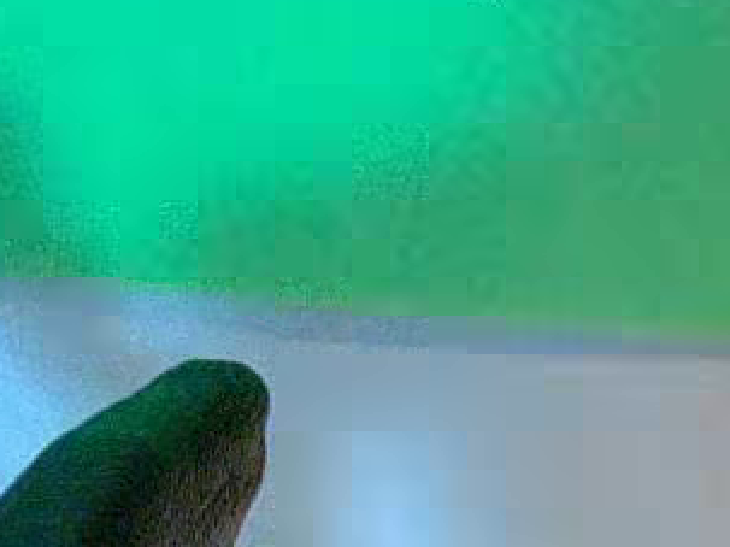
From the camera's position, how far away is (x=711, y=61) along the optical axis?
0.912 ft

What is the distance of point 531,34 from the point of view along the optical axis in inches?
11.53

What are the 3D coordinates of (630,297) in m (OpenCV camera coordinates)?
(0.096, 0.009, 0.343)

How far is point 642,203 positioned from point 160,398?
0.25m

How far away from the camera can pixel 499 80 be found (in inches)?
12.06

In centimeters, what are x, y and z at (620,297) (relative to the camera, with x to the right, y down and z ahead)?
(9.2, 0.9, 34.5)

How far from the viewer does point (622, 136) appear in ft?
1.00

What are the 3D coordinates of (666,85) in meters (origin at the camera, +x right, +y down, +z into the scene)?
(0.091, -0.057, 0.287)

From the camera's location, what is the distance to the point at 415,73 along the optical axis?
31.4 cm

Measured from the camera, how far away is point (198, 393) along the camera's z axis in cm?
9.4

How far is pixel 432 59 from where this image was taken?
0.31 meters

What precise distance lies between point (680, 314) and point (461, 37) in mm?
127

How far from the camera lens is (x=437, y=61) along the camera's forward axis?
30.9 centimetres

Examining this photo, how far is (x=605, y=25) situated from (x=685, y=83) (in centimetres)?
3.0

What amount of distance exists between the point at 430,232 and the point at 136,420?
27.2cm

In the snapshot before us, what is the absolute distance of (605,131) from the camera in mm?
304
